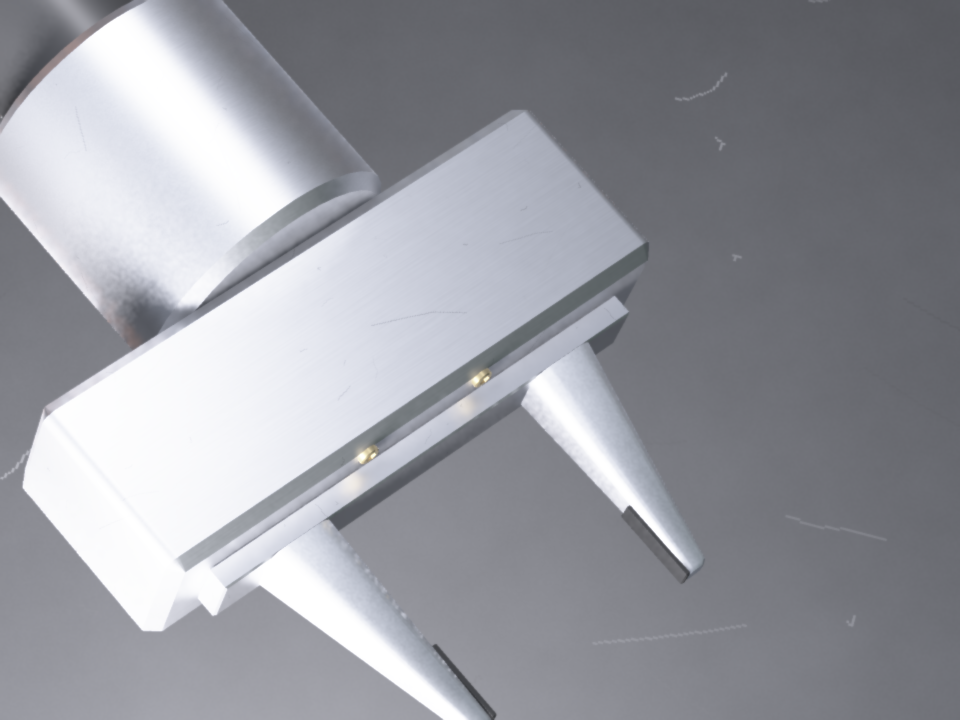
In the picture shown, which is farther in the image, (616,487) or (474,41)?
(474,41)

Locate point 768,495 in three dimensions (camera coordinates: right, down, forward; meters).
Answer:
(0.083, 0.039, 1.154)

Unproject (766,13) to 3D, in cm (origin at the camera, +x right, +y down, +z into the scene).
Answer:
(8.8, -10.6, 123.3)

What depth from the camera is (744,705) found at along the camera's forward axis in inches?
44.18

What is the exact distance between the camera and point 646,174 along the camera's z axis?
1.205m

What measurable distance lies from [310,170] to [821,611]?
30.5cm

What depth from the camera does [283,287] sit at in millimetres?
888

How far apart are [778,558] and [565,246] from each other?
25.6 centimetres

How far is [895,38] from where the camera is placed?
122.9cm

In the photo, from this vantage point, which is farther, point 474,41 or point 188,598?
point 474,41

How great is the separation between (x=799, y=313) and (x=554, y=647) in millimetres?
131

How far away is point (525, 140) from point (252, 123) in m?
0.070

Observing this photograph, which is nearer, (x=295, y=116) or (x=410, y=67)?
(x=295, y=116)

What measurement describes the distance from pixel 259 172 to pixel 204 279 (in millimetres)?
27

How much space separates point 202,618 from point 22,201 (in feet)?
0.834

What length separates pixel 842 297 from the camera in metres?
1.185

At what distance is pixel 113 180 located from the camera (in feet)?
2.903

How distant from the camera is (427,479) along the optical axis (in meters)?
1.155

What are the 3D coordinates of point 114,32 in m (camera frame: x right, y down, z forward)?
(-0.081, -0.073, 0.891)

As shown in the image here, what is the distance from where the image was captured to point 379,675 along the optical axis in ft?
3.691

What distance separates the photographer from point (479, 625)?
44.60 inches
